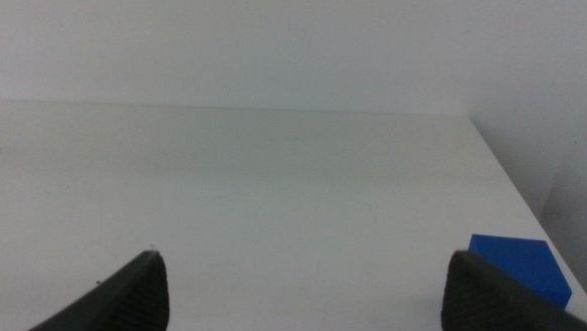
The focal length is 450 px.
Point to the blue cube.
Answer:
(521,270)

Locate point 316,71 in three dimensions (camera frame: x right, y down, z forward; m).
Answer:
(0.031, -0.126, 0.615)

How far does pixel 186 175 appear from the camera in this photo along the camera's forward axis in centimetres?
48.4

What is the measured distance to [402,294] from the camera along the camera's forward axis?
13.82 inches

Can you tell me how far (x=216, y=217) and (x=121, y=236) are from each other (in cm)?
8.5

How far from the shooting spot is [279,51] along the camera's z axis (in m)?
0.603

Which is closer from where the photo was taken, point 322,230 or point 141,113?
point 322,230

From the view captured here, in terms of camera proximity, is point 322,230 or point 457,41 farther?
point 457,41

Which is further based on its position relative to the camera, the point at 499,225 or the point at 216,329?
the point at 499,225

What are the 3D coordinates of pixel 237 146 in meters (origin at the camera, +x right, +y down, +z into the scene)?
(-0.067, -0.023, 0.543)

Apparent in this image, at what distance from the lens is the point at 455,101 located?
62.9 cm

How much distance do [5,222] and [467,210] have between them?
0.429 metres

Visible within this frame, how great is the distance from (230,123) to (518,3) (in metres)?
0.384

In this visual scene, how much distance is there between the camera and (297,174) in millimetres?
494

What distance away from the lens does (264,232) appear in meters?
0.406

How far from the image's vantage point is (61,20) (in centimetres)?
59.5

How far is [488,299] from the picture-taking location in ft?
0.315

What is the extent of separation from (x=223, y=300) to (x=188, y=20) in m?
0.389
